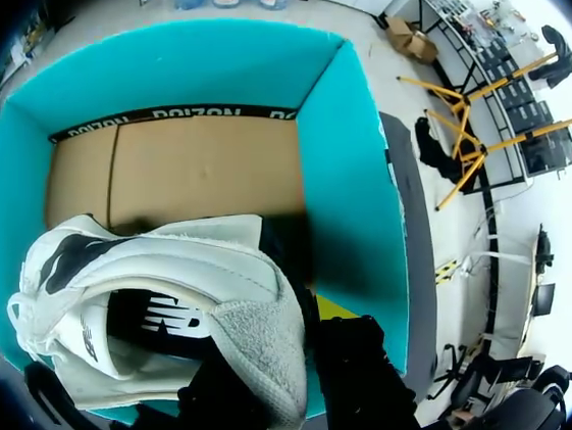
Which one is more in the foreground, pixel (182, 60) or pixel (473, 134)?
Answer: Pixel (182, 60).
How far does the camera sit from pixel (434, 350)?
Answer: 31.6 centimetres.
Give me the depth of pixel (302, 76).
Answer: 18.8 centimetres.
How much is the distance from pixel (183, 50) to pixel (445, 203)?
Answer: 181.5 centimetres.
